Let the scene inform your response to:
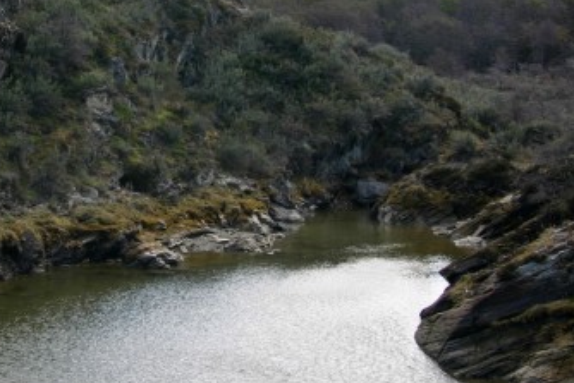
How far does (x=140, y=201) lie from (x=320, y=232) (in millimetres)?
11191

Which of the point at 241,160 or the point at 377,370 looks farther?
the point at 241,160

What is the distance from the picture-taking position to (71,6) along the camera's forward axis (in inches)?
2405

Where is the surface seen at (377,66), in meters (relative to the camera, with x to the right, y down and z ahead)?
(7.63, -10.82, 80.92)

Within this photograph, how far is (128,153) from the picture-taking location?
5466cm

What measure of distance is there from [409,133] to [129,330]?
148 ft

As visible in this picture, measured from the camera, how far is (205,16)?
7559cm

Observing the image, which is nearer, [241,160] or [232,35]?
[241,160]

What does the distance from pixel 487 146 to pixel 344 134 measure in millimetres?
11205

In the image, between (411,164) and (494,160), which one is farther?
(411,164)

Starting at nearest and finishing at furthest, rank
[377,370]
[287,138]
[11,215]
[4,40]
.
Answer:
1. [377,370]
2. [11,215]
3. [4,40]
4. [287,138]

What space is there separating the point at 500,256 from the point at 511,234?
241cm

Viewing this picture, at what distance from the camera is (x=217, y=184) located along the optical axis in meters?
58.3

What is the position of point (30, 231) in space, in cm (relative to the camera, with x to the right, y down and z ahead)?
(-1170, 183, 4158)

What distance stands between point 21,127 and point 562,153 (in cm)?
2751

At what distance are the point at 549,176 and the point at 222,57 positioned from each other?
35.5 m

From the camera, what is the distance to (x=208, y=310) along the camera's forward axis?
115ft

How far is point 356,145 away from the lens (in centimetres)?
7249

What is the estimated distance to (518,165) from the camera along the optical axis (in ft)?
202

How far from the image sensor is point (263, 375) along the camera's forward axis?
27.1 metres

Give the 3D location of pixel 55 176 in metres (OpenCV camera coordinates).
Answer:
(-12.02, -0.77, 47.48)

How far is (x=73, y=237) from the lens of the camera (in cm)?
4414

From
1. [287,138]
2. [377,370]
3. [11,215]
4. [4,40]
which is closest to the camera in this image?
[377,370]
